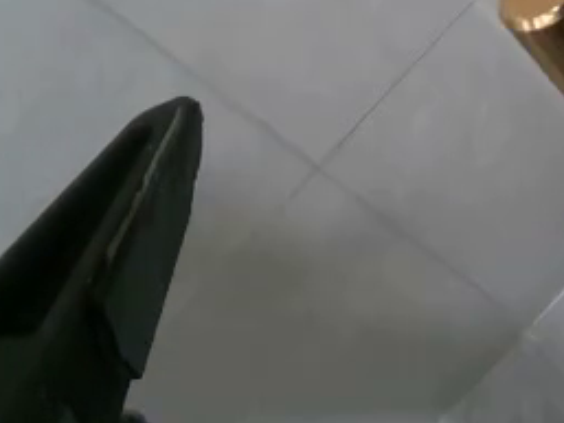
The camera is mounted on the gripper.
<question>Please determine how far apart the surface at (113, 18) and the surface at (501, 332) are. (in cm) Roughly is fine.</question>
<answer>56 cm</answer>
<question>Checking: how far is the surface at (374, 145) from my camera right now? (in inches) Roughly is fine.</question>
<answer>27 in</answer>
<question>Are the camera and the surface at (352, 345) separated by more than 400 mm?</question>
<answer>Yes</answer>
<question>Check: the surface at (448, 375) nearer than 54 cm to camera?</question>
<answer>No</answer>
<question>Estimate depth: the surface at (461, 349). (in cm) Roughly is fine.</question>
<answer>85 cm</answer>
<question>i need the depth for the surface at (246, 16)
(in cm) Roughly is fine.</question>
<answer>59 cm</answer>
